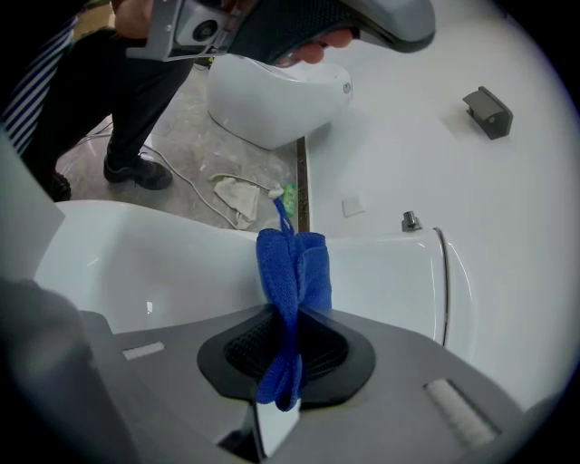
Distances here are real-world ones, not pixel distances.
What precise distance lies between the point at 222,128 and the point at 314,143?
2.050 feet

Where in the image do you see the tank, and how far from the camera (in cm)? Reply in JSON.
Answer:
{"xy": [399, 262], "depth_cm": 17.0}

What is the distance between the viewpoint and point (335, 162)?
72.1 centimetres

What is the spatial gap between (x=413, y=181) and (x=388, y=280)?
482mm

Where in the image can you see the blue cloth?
[292,268]

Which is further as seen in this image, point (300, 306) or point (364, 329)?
point (300, 306)

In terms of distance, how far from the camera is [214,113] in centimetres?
55.0

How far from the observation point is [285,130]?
65.9 centimetres

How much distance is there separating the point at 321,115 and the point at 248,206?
590mm

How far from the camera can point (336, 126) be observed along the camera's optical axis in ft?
2.518

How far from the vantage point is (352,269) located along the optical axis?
0.211m

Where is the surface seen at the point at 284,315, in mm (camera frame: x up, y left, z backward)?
(-62, 5, -93)

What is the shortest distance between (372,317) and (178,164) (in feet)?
2.627

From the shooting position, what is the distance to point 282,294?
3.87 inches

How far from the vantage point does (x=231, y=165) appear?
0.626 metres

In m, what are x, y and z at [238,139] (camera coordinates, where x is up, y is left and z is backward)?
(0.550, 0.303, -0.684)

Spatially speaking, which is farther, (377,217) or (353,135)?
(353,135)

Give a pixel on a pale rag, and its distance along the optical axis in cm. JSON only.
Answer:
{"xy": [238, 196], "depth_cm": 61.2}

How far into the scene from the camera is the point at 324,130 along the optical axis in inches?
33.02

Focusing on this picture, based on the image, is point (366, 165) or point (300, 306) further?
point (366, 165)
